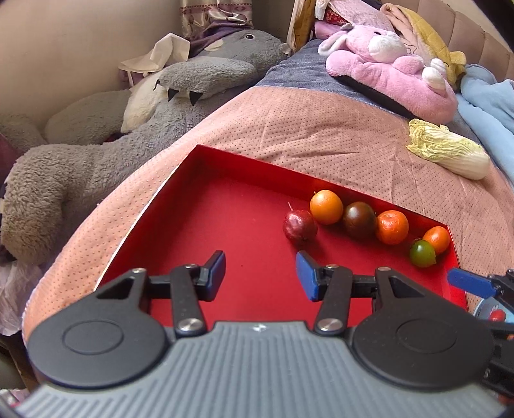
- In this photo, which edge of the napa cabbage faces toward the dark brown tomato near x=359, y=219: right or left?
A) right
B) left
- B
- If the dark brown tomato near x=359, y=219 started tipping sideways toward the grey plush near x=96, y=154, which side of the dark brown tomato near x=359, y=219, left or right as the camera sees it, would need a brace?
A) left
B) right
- A
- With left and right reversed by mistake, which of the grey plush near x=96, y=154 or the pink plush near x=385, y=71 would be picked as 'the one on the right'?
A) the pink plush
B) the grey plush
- B
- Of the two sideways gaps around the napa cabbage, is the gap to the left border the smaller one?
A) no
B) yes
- A
